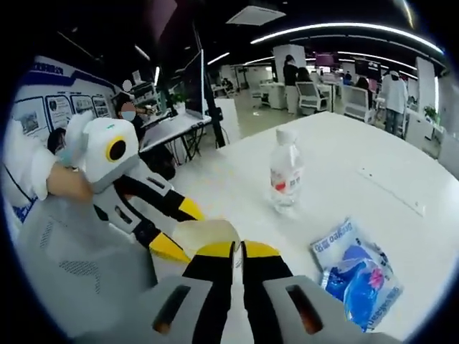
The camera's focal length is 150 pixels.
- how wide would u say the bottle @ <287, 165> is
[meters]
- 0.06 meters
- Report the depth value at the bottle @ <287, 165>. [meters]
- 0.23 meters
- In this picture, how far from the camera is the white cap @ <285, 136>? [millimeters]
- 217 millimeters
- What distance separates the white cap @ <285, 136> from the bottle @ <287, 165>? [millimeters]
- 47 millimeters
